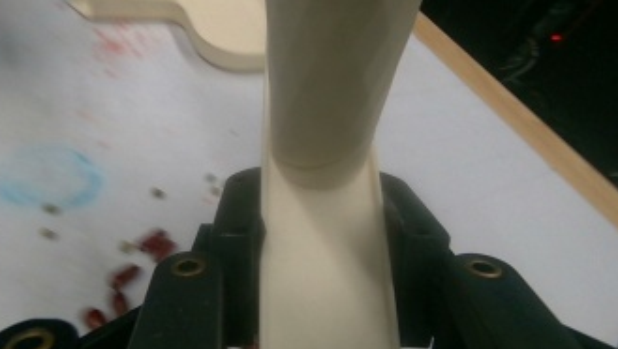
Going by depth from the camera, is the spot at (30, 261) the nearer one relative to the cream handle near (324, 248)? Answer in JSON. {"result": false}
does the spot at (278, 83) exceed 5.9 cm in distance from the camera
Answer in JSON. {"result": true}
